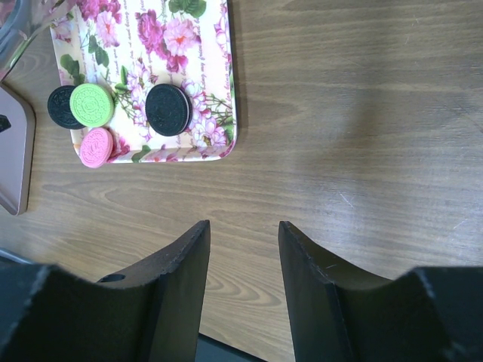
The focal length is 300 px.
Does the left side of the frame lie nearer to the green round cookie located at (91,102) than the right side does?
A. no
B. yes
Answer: B. yes
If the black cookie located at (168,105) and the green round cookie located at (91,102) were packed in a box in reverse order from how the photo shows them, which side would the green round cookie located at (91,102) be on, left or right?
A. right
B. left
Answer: A. right
